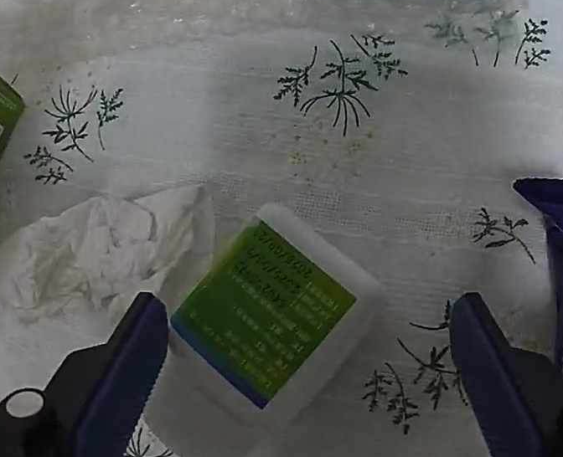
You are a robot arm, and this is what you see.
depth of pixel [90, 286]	6.7 inches
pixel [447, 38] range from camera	6.7 inches
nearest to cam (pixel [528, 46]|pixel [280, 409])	pixel [280, 409]
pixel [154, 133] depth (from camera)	7.1 inches
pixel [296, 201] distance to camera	6.6 inches
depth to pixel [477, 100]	6.4 inches
